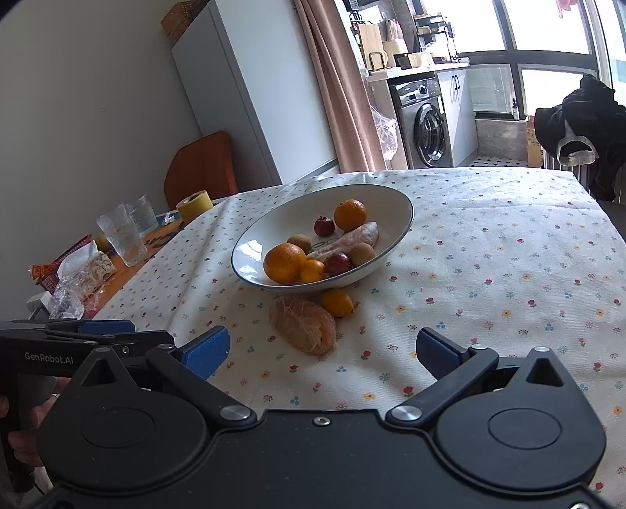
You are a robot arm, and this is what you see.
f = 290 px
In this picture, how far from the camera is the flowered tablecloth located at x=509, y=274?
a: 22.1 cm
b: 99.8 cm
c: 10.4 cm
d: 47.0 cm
a: 22.1 cm

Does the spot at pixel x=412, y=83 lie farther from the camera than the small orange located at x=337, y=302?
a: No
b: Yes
b: Yes

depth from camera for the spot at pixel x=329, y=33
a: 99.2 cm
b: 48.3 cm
a: 99.2 cm

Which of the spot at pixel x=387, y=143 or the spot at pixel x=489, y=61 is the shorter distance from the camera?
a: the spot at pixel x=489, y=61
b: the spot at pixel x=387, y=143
b: the spot at pixel x=387, y=143

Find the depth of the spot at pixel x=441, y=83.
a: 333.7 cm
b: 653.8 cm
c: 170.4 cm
c: 170.4 cm

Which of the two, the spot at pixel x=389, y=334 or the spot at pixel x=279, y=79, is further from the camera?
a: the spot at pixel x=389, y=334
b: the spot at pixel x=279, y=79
b: the spot at pixel x=279, y=79

